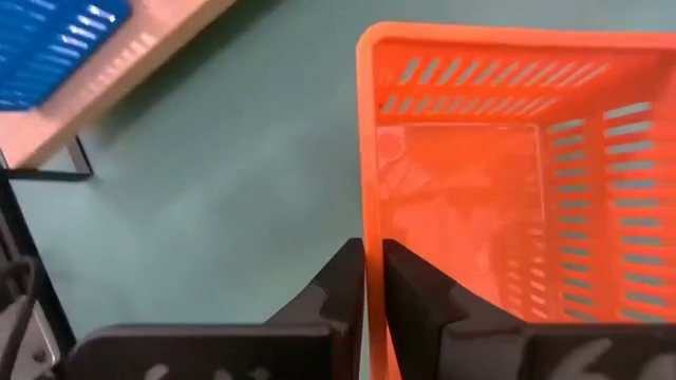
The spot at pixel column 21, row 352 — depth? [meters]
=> 0.218 m.
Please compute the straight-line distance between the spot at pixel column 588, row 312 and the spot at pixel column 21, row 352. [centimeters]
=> 32.1 cm.
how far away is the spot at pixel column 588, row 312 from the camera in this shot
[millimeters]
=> 140 mm.
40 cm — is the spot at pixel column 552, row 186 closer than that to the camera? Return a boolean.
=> True
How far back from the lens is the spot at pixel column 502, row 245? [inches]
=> 5.9 in.
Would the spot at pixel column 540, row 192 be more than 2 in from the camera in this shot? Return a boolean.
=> True
